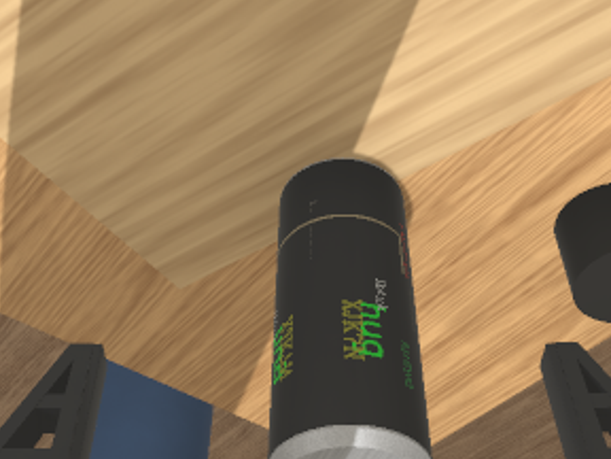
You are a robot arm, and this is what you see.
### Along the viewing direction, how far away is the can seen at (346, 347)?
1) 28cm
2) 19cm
1) 28cm

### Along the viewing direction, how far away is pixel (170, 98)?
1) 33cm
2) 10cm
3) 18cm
1) 33cm

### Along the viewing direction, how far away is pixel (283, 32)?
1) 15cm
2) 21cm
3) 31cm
3) 31cm

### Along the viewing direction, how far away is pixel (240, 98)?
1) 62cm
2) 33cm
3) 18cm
2) 33cm

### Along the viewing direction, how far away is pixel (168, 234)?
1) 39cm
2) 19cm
1) 39cm

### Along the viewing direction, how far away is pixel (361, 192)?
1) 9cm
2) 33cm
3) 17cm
2) 33cm

